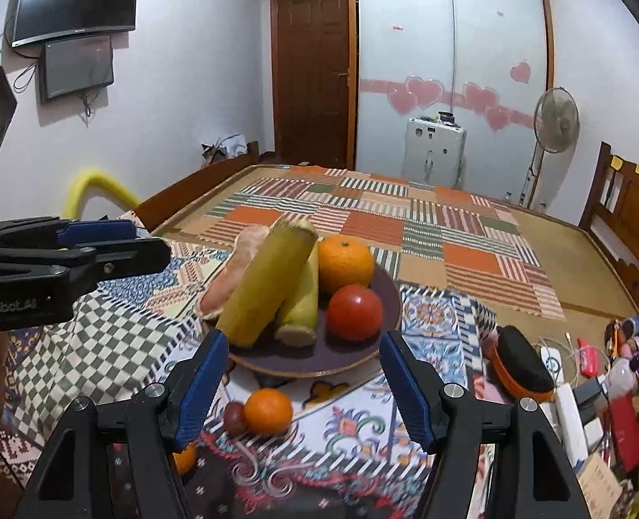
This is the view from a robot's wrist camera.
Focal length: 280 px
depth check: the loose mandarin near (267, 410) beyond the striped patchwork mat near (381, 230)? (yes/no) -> No
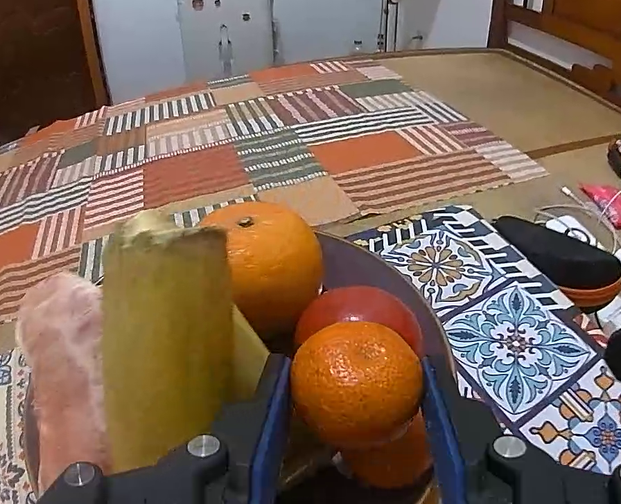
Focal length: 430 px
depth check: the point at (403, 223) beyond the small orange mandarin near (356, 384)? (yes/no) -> Yes
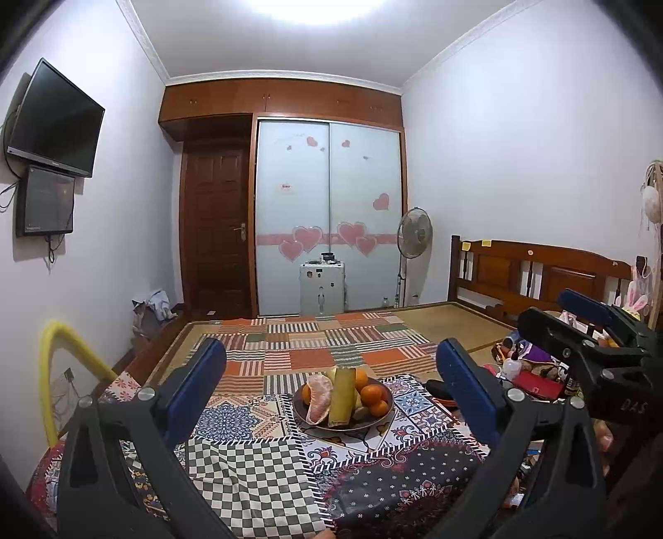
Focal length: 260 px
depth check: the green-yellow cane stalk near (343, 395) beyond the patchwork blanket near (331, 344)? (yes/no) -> No
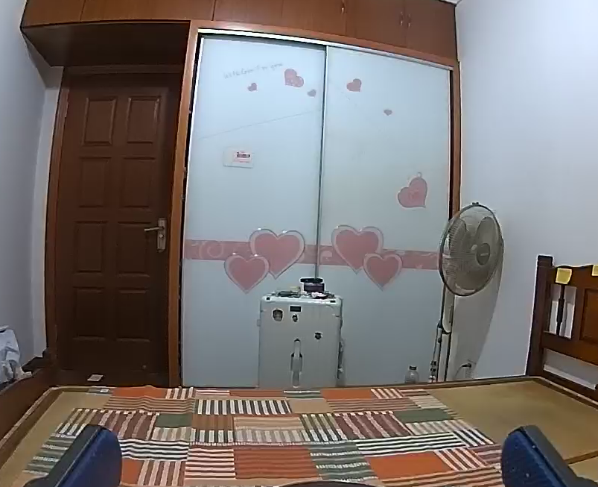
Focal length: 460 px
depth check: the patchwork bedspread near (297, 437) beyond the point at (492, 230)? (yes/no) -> No
